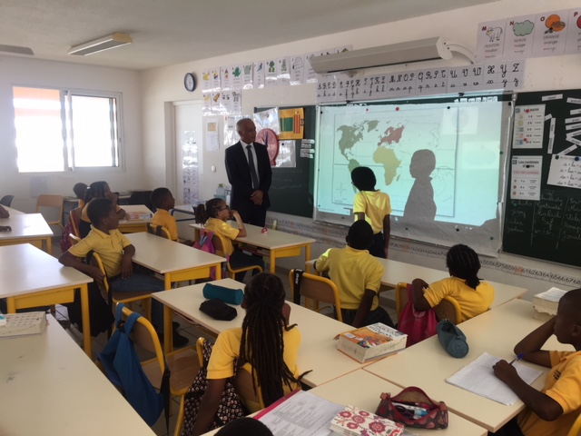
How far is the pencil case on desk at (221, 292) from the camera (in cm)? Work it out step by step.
Edge pixels: (202, 290), (243, 298)
Actual size across the line of sight ≈ 22.0 cm
Apparent size = √((243 - 202)² + (298 - 290)²) = 42 px
Focal length ≈ 460 px
Distance = focal length · actual size / apparent size = 460 · 22.0 / 42 = 241.0 cm
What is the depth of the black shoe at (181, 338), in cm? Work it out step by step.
Edge pixels: (176, 329), (176, 348)
Actual size across the line of sight ≈ 14.0 cm
Apparent size = 348 - 329 = 19 px
Distance = focal length · actual size / apparent size = 460 · 14.0 / 19 = 338.9 cm
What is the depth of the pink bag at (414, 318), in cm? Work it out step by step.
Edge pixels: (409, 284), (409, 346)
Actual size across the line of sight ≈ 31.8 cm
Apparent size = 346 - 284 = 62 px
Distance = focal length · actual size / apparent size = 460 · 31.8 / 62 = 235.9 cm
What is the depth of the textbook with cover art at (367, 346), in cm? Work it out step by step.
Edge pixels: (340, 351), (404, 334)
Actual size across the line of sight ≈ 27.3 cm
Apparent size = √((404 - 340)² + (351 - 334)²) = 66 px
Distance = focal length · actual size / apparent size = 460 · 27.3 / 66 = 190.3 cm
